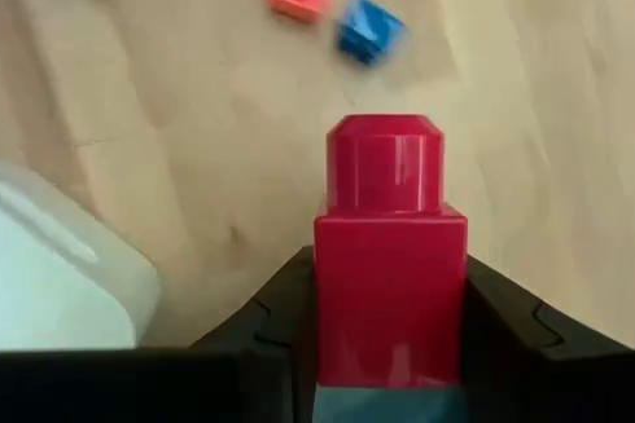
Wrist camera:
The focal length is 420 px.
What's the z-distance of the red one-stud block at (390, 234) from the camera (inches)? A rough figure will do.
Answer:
About 3 in.
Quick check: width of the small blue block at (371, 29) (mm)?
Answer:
I'd say 32 mm.
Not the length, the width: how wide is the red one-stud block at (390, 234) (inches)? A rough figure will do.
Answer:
1 in, roughly.
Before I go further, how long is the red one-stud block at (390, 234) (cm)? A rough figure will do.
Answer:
It comes to about 6 cm.
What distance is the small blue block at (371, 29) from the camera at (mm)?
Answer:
It's about 236 mm away.
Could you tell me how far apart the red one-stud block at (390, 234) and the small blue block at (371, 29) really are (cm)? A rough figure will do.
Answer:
It's about 18 cm.
